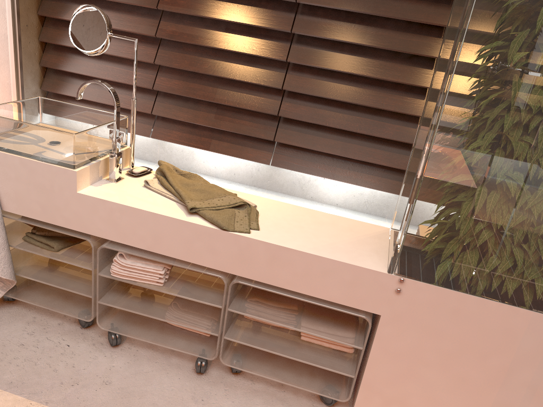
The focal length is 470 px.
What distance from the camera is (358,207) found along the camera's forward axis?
3.63 m

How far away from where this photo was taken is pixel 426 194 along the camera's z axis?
4.31 ft

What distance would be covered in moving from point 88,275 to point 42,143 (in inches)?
22.7

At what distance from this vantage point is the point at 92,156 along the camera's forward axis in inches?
66.0

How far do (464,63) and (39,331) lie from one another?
176cm

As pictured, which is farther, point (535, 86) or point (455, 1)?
point (455, 1)

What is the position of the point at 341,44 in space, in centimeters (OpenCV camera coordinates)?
(47, -107, 317)

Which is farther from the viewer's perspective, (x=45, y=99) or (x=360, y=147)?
(x=360, y=147)

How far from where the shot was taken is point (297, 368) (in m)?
1.76

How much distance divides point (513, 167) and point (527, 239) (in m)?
0.21

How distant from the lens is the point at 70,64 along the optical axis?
144 inches

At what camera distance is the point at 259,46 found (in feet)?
10.7

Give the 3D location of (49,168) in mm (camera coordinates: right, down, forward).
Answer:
(-762, -119, 1614)

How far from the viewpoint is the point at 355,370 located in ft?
5.32

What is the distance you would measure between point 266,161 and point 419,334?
222 centimetres

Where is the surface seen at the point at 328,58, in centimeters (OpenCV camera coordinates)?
(38, -98, 316)

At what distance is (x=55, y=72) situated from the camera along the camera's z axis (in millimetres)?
3781

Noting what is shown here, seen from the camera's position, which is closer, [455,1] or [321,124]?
[455,1]

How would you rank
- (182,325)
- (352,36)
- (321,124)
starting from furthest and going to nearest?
(321,124), (352,36), (182,325)

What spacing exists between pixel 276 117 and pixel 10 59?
1999 mm

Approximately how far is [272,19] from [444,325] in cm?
241

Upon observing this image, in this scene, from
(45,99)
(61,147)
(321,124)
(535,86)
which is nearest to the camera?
(535,86)

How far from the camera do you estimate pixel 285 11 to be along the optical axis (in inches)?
124
